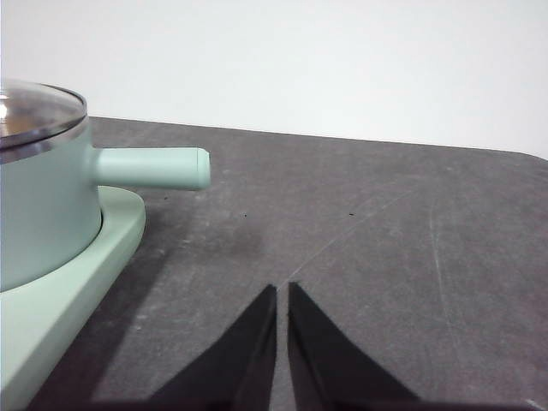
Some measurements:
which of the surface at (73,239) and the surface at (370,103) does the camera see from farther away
surface at (370,103)
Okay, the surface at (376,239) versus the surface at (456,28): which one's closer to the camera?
surface at (376,239)
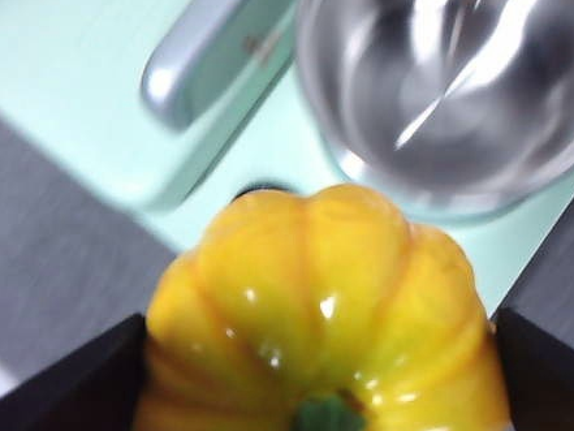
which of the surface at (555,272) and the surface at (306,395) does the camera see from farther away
surface at (555,272)
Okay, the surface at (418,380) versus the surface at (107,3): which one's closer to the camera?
surface at (418,380)
